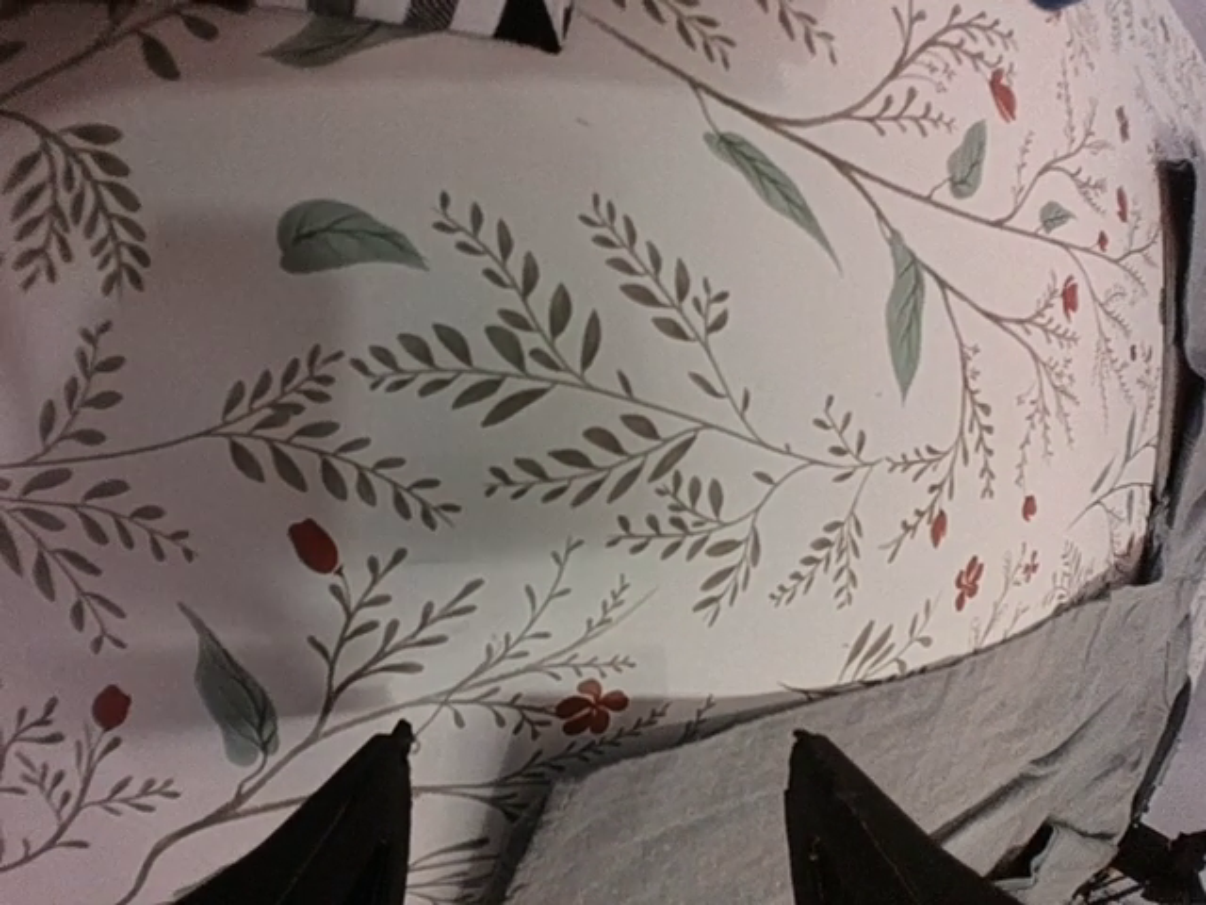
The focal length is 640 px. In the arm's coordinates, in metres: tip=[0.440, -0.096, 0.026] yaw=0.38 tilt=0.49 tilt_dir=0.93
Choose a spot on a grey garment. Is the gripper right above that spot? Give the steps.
Grey garment: pixel (1020, 736)
Spot straight below the gripper: (543, 690)
Gap right in the picture ≈ 0.210 m
Gap up in the picture ≈ -0.098 m
Picture right, in the arm's axes = (cos(yaw), sin(yaw)) = (cos(0.38), sin(0.38)) = (0.929, 0.371)
Picture up, in the arm's axes = (-sin(yaw), cos(yaw)) = (-0.371, 0.929)
Move = gap right * picture right + gap up * picture up = 0.210 * (0.929, 0.371) + (-0.098) * (-0.371, 0.929) = (0.231, -0.013) m
Goal = tip + move = (0.440, -0.096) + (0.231, -0.013) = (0.671, -0.109) m
Length of the move = sqrt(0.231^2 + (-0.013)^2) = 0.231 m
Lined up (within 0.02 m)? 0.231 >= 0.02, so no
